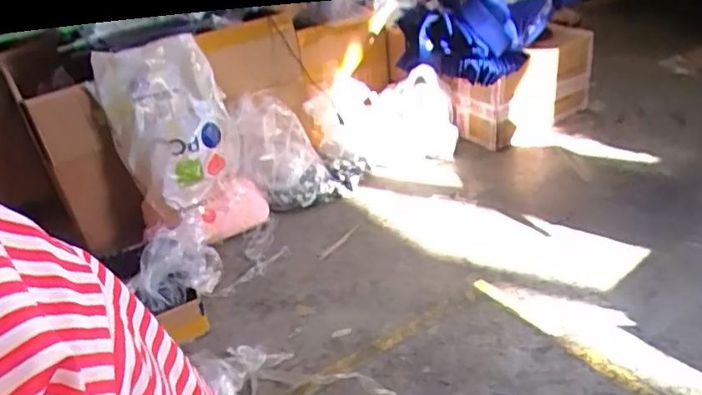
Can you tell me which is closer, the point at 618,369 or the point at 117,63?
the point at 618,369

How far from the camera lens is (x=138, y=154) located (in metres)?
1.638

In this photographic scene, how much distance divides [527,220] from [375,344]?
1.929 ft

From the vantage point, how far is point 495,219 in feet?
5.509

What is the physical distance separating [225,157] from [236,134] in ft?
0.248

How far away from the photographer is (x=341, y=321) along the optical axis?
1.416 metres

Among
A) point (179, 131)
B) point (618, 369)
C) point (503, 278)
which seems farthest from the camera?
point (179, 131)

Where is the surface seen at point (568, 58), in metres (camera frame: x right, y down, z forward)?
(0.764, -0.489, 2.080)

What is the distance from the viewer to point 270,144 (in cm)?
170.8

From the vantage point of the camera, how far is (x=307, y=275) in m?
1.562

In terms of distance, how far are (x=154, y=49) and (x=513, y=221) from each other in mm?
1081

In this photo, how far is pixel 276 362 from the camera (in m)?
1.329

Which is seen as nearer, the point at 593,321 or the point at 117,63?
the point at 593,321

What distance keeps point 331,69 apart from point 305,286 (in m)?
0.730

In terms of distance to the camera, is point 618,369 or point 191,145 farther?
point 191,145

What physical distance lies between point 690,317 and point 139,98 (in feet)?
4.767

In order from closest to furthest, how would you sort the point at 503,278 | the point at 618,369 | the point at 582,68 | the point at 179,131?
the point at 618,369, the point at 503,278, the point at 179,131, the point at 582,68

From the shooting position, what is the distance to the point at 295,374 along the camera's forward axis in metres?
1.300

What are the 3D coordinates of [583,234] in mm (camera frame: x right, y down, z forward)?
(614, 97, 1565)

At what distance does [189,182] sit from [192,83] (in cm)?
27.6

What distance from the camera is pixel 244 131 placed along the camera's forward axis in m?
1.687

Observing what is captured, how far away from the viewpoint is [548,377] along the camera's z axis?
1237 millimetres

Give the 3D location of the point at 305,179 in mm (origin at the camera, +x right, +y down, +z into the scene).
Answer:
(-135, -55, 1777)
